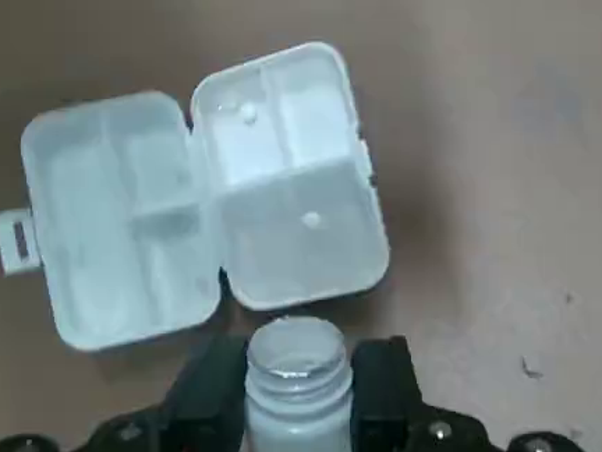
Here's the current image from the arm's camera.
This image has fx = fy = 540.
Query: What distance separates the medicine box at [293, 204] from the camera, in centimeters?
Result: 23.7 centimeters
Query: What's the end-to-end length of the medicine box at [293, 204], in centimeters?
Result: 16.4 centimeters
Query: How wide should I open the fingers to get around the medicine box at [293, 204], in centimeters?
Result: 10.5 centimeters
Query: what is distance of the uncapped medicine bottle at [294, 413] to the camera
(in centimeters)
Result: 11.9 centimeters
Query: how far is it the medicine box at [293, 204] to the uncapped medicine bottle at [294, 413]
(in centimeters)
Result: 12.6 centimeters
